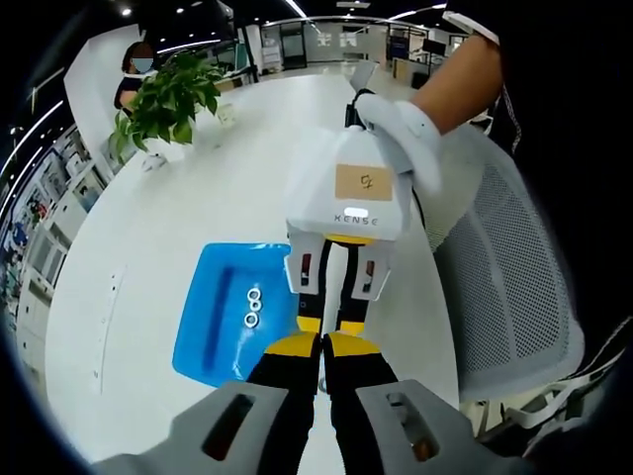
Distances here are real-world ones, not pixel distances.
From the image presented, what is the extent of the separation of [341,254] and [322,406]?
0.643 ft

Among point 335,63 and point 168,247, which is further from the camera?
point 335,63

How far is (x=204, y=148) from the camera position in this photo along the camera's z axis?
0.54 metres

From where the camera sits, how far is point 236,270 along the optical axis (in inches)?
10.84

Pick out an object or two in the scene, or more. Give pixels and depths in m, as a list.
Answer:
- label (353, 218): 0.087 m

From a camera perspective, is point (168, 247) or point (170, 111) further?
point (170, 111)

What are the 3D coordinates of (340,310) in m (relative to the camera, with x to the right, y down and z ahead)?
(0.017, 0.061, 0.172)

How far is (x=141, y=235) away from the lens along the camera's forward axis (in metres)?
0.34

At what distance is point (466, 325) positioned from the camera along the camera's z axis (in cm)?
21.7

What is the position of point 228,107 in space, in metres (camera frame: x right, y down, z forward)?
(-0.325, -0.465, 0.579)

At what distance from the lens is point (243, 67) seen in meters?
1.14

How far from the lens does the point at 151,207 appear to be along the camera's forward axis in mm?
395

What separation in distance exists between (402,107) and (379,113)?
0.45 inches

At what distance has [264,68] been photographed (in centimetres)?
416.0

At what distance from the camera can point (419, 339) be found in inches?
8.11

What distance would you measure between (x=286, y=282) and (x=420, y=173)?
0.22 metres

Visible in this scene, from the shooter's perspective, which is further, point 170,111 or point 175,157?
point 175,157

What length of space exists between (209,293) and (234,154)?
39.2 centimetres
